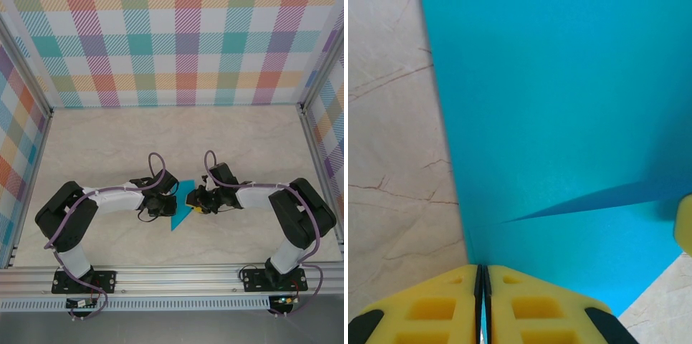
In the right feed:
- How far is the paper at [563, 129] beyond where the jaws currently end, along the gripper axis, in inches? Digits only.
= 0.7
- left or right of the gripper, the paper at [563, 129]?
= right
